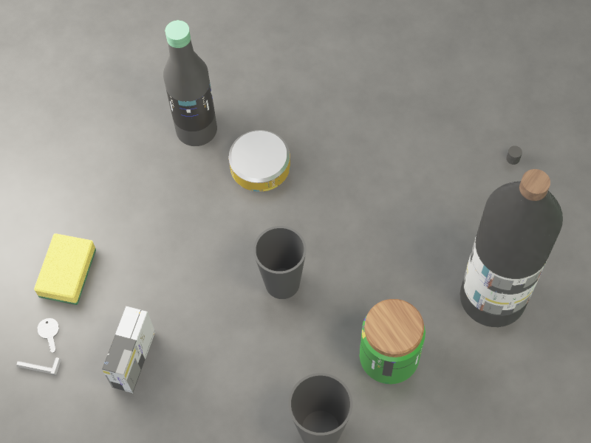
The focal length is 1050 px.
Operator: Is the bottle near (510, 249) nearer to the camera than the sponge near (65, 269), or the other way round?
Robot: It looks like the bottle is nearer.
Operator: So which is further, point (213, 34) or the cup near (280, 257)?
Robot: Point (213, 34), I'd say.
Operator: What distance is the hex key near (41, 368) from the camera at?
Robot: It's roughly 1.36 m from the lens.
